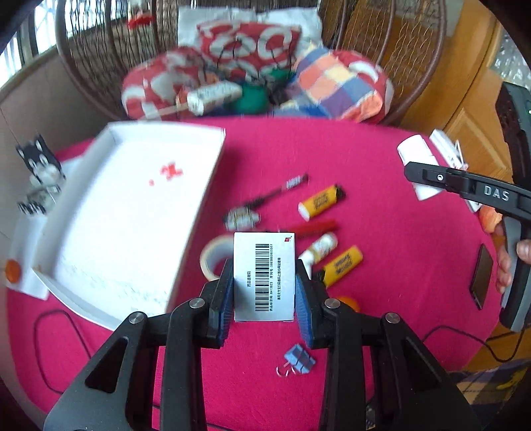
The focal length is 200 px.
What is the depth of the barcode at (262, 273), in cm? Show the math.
Real size ≈ 3.6 cm
Edges: (262, 243), (262, 311)
Size in pixels = 311 − 243 = 68 px
Distance = focal length × real size ÷ size in pixels = 200 × 3.6 ÷ 68 = 10.6 cm
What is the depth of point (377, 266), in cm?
24.9
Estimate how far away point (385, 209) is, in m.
0.298
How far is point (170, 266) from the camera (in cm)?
22.4
